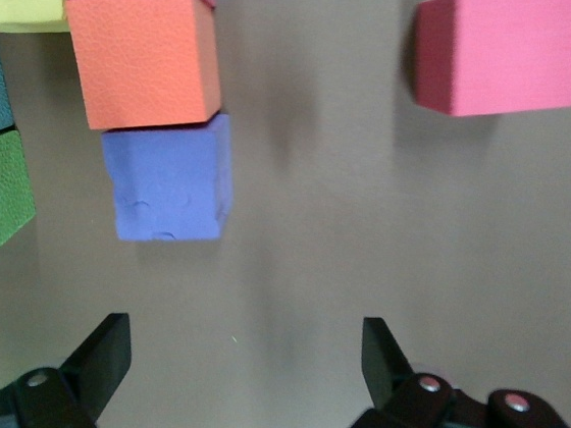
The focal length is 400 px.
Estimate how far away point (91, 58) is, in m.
0.184
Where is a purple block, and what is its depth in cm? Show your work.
Position in the image: (170, 172)
Edge pixels: (165, 128), (182, 239)
Size in pixels = √((182 − 165)² + (239 − 128)²) = 112 px
Real size ≈ 5.7 cm
Distance from the camera = focal length × real size ÷ size in pixels = 400 × 5.7 ÷ 112 = 20.4 cm
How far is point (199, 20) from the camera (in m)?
0.193
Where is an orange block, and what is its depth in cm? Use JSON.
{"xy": [145, 48], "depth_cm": 18.3}
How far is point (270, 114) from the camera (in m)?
0.251
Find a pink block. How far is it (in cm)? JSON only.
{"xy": [504, 46], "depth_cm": 18.1}
